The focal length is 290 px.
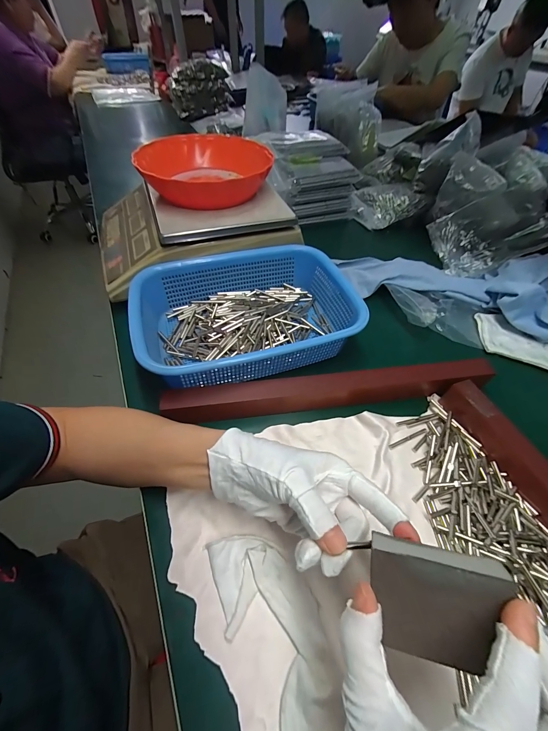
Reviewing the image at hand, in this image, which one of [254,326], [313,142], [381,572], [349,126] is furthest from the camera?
[349,126]

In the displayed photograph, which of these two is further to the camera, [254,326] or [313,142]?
[313,142]

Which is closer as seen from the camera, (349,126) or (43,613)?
(43,613)

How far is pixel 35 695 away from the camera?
176 millimetres

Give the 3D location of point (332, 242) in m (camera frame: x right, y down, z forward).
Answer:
(0.139, -0.292, 0.688)

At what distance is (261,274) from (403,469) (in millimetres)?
342

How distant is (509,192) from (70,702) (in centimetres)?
84.7

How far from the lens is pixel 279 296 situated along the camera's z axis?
0.480 metres

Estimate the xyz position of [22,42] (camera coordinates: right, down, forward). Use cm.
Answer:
(-99.1, -127.0, 114.2)

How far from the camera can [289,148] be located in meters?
0.597

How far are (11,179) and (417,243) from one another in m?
1.964

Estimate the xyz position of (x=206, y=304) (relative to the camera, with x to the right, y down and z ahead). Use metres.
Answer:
(-0.104, -0.093, 0.446)

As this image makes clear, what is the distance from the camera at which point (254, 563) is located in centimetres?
24.5

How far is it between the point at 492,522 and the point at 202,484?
0.885 ft

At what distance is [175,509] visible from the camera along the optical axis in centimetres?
27.8

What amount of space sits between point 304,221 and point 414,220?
24.6cm

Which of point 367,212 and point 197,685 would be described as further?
point 367,212

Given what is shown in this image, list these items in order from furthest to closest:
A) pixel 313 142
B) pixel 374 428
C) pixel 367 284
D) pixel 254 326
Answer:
1. pixel 313 142
2. pixel 367 284
3. pixel 254 326
4. pixel 374 428

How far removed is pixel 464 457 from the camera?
0.318 meters

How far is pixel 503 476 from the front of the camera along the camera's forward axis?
30.0 centimetres

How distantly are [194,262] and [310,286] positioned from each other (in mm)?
188

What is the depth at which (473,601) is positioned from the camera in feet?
0.485

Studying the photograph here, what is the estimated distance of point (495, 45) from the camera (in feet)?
5.106
